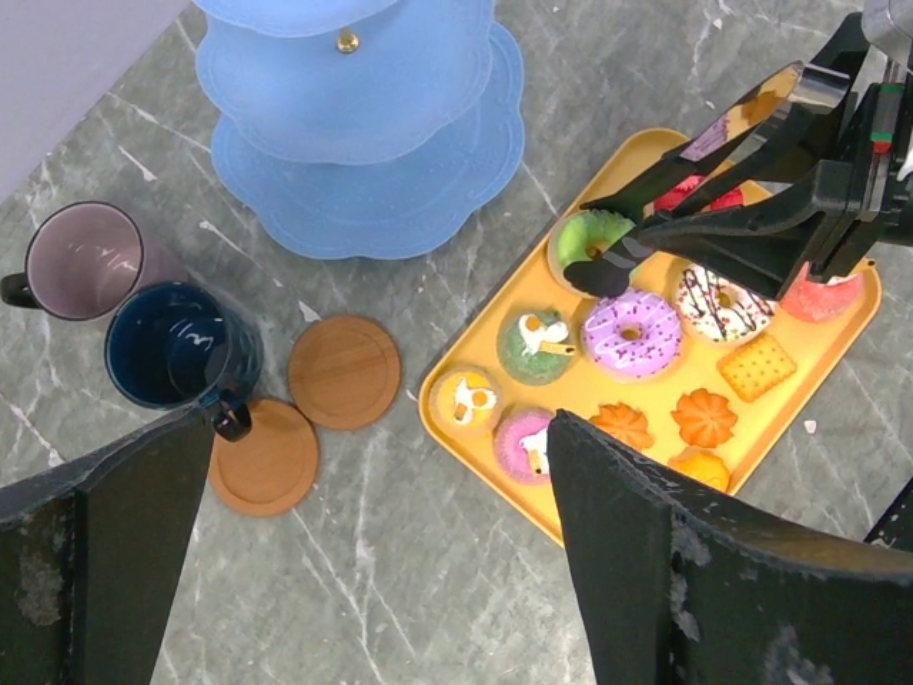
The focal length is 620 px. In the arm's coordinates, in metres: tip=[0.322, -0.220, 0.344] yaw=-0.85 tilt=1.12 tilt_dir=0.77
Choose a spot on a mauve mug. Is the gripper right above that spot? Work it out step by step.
Mauve mug: at (93, 260)
Where the gripper would land: (435, 467)
Offset right in the image ~ -0.266 m
Offset up in the image ~ 0.155 m
Image right, in the arm's axes = (cos(yaw), sin(yaw)) = (cos(-0.85), sin(-0.85)) = (0.660, -0.751)
Image up, in the arm's axes = (-sin(yaw), cos(yaw)) = (0.751, 0.660)
Move = offset right * image right + offset up * image up = -0.266 * (0.660, -0.751) + 0.155 * (0.751, 0.660) = (-0.059, 0.302) m
Goal = tip + move = (0.322, -0.220) + (-0.059, 0.302) = (0.263, 0.082) m
Distance to move = sqrt((-0.059)**2 + 0.302**2) = 0.308 m
Lined up (within 0.02 m)? 0.308 >= 0.02, so no
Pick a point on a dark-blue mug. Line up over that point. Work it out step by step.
Dark-blue mug: at (181, 348)
Where the gripper would land: (435, 467)
Offset right in the image ~ -0.203 m
Offset up in the image ~ 0.092 m
Image right, in the arm's axes = (cos(yaw), sin(yaw)) = (cos(-0.85), sin(-0.85)) = (0.660, -0.751)
Image up, in the arm's axes = (-sin(yaw), cos(yaw)) = (0.751, 0.660)
Move = offset right * image right + offset up * image up = -0.203 * (0.660, -0.751) + 0.092 * (0.751, 0.660) = (-0.065, 0.213) m
Goal = tip + move = (0.322, -0.220) + (-0.065, 0.213) = (0.257, -0.007) m
Distance to move = sqrt((-0.065)**2 + 0.213**2) = 0.223 m
Lined up before the move (within 0.02 m)? 0.223 >= 0.02, so no
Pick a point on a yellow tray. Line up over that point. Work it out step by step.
Yellow tray: at (816, 343)
Where the gripper would land: (435, 467)
Offset right in the image ~ 0.284 m
Offset up in the image ~ 0.091 m
Image right, in the arm's axes = (cos(yaw), sin(yaw)) = (cos(-0.85), sin(-0.85)) = (0.660, -0.751)
Image up, in the arm's axes = (-sin(yaw), cos(yaw)) = (0.751, 0.660)
Move = offset right * image right + offset up * image up = 0.284 * (0.660, -0.751) + 0.091 * (0.751, 0.660) = (0.256, -0.153) m
Goal = tip + move = (0.322, -0.220) + (0.256, -0.153) = (0.578, -0.373) m
Distance to move = sqrt(0.256**2 + (-0.153)**2) = 0.298 m
Lined up before the move (within 0.02 m)? 0.298 >= 0.02, so no
